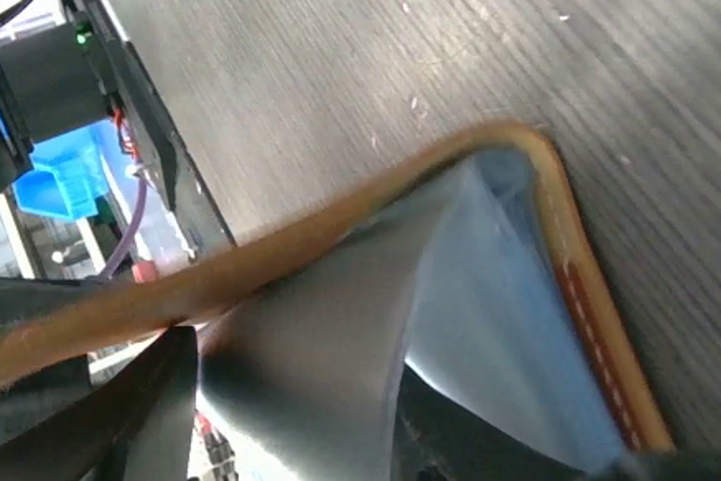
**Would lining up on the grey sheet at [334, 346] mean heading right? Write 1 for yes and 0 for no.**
1

